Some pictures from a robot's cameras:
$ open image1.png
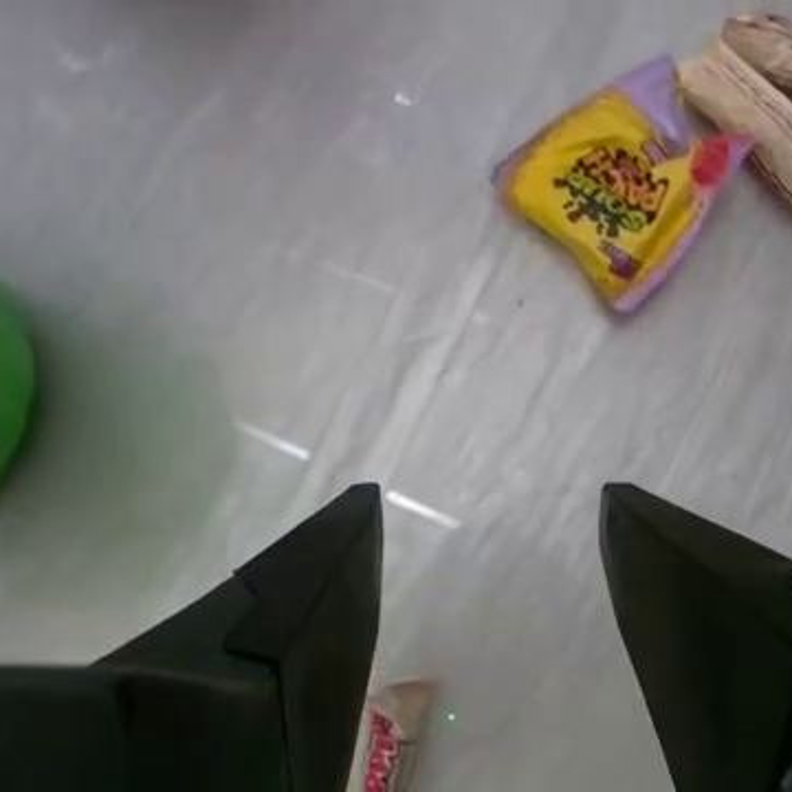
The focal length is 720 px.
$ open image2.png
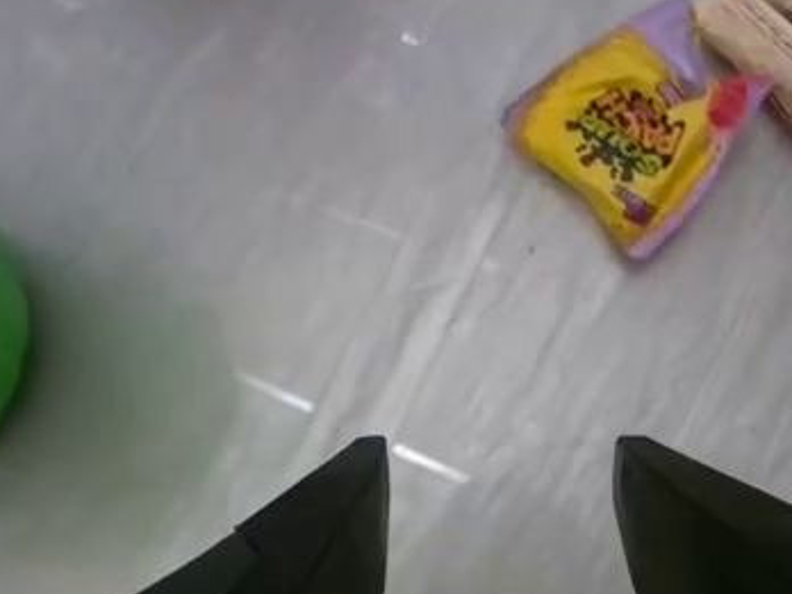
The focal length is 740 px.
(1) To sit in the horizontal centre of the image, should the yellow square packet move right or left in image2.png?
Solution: left
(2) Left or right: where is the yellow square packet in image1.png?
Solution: right
